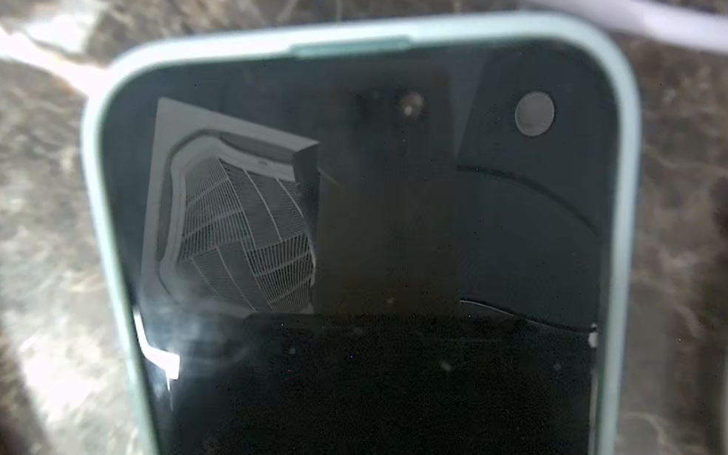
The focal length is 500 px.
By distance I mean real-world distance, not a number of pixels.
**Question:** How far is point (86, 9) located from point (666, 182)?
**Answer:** roughly 106 mm

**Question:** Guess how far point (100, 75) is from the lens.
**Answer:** roughly 90 mm

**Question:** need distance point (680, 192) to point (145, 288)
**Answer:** roughly 98 mm

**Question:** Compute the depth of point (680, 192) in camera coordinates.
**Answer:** roughly 91 mm

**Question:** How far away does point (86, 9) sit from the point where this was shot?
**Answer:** roughly 89 mm

